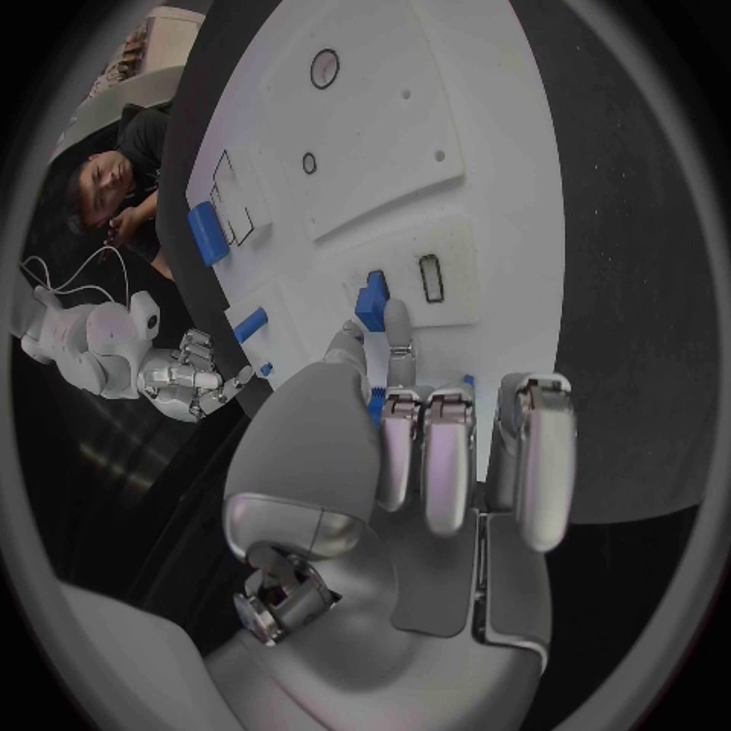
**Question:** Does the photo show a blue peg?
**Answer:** yes

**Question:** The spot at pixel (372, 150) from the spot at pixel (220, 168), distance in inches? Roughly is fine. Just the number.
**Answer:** 6

